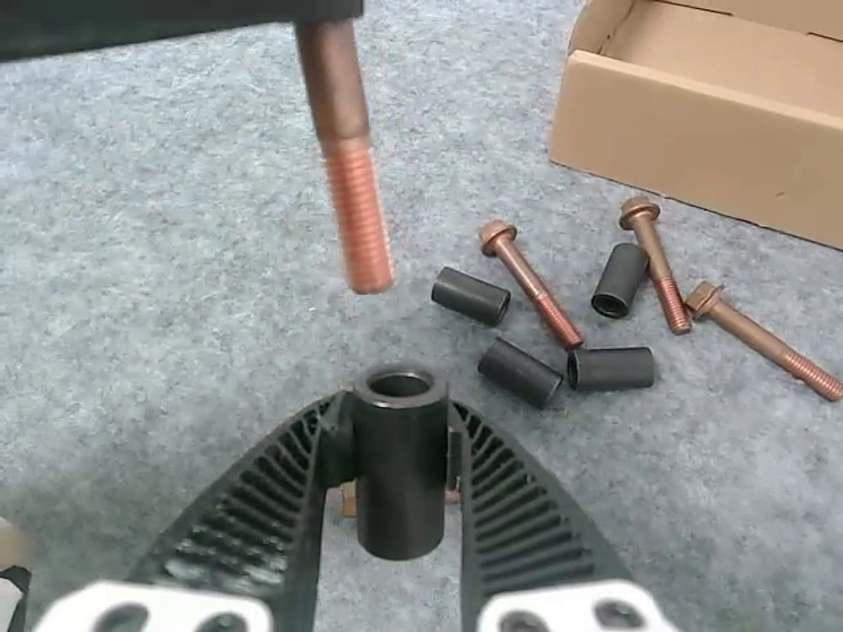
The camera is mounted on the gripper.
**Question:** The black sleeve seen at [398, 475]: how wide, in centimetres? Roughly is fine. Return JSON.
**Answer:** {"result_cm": 2}

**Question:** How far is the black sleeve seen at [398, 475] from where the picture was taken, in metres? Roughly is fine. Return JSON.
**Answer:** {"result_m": 0.12}

